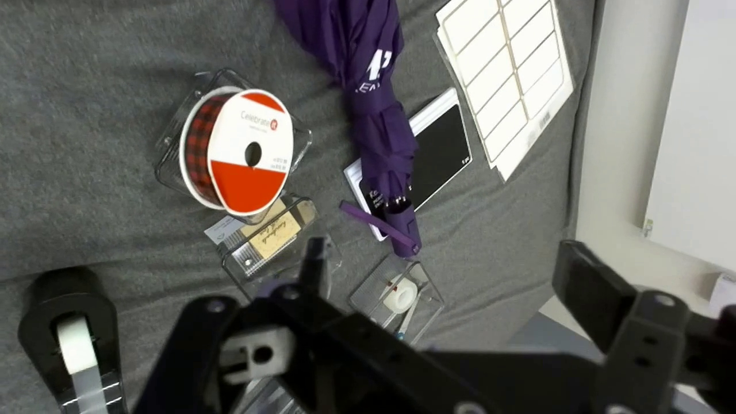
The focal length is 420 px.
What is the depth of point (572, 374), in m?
0.09
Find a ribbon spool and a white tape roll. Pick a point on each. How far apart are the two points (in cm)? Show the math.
Ribbon spool: at (236, 144), depth ≈ 31.0 cm
White tape roll: at (399, 299), depth ≈ 61.7 cm
Gap across the image ≈ 23.0 cm
Depth gap = 61.7 - 31.0 = 30.7 cm
Distance = sqrt(gap across the image^2 + depth gap^2) = sqrt(23.0^2 + 30.7^2) = 38.4 cm
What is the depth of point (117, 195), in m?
0.37
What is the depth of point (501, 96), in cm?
65.2
